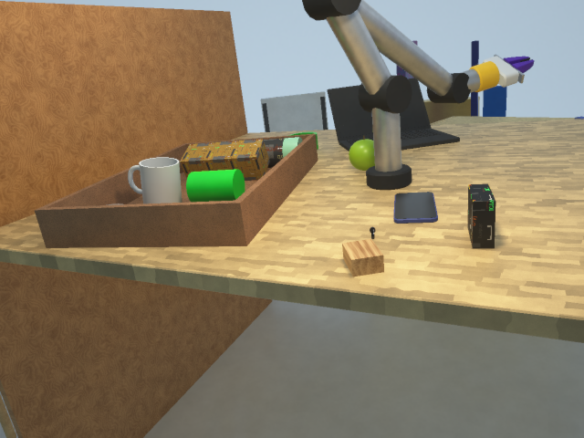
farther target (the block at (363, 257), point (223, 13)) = Point (223, 13).
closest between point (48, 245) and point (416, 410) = Point (48, 245).
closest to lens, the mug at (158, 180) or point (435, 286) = Point (435, 286).
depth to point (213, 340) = 181.3 centimeters.
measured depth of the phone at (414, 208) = 81.7 centimeters.
